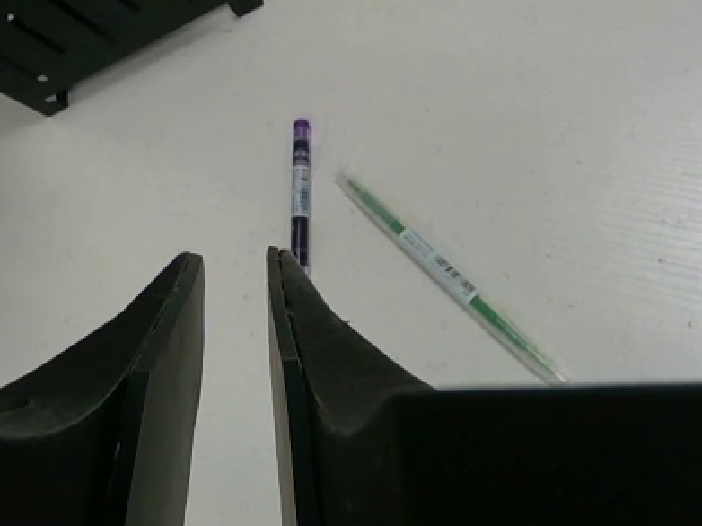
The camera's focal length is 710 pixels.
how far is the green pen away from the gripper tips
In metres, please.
About 0.224m from the green pen.
